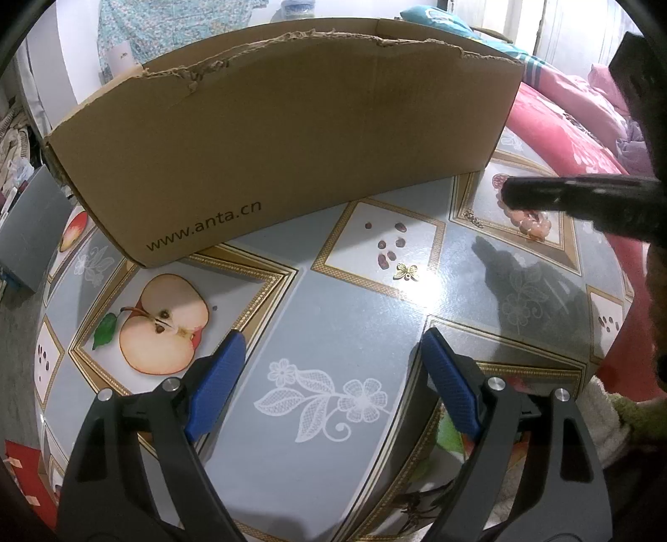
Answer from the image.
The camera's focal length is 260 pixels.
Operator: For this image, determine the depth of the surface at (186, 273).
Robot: 14.3 cm
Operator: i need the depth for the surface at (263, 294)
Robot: 13.6 cm
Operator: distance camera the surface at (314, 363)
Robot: 11.6 cm
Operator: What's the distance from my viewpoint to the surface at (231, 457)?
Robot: 9.0 cm
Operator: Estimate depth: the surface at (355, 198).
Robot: 17.0 cm
